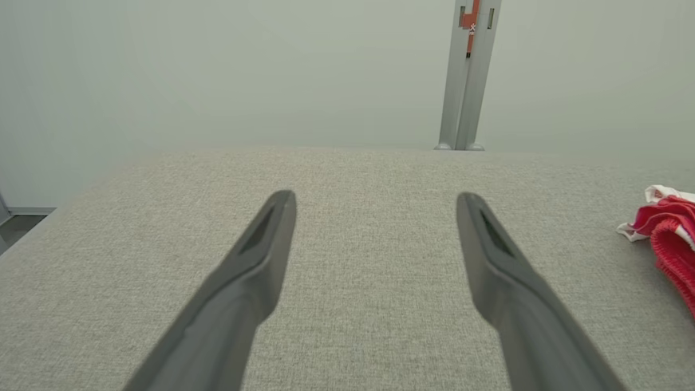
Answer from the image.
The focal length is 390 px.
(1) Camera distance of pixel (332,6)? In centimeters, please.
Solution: 66.5 cm
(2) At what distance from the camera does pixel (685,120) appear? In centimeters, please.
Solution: 74.3 cm
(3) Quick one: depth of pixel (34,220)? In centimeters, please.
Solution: 93.5 cm
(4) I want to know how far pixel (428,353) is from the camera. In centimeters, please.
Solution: 22.7 cm
